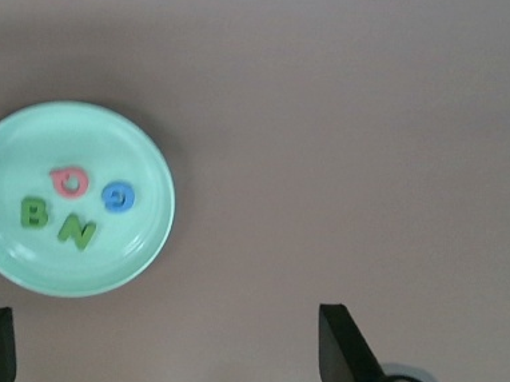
what's the side-to-side gap from the fingers to the green plate seen at (x=68, y=190)
11.5 cm to the left.
Along the approach vector, what's the offset from the TCP to the green plate seen at (x=68, y=190)?
~34.1 cm.
